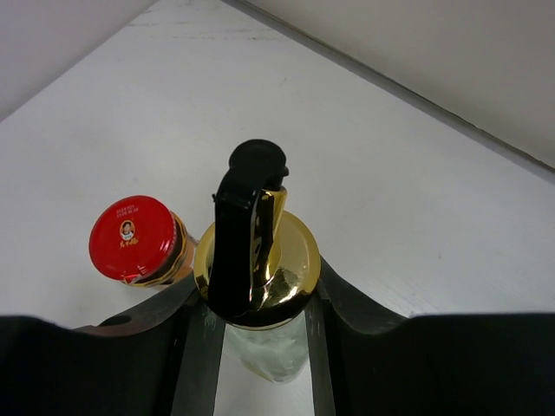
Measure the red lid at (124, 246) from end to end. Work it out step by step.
Physical size ≈ 6.4 cm
Edges: (100, 271), (165, 206)
Apparent size = √((165 - 100)² + (271 - 206)²) = 92 px
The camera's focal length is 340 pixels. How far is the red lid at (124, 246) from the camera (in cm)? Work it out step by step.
Distance from the camera = focal length · physical size / apparent size = 340 · 6.4 / 92 = 23.7 cm
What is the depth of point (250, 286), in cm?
9.7
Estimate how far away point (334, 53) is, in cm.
47.5
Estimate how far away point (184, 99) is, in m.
0.470
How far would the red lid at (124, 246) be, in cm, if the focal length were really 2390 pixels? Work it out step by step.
Distance from the camera = focal length · physical size / apparent size = 2390 · 6.4 / 92 = 166.3 cm
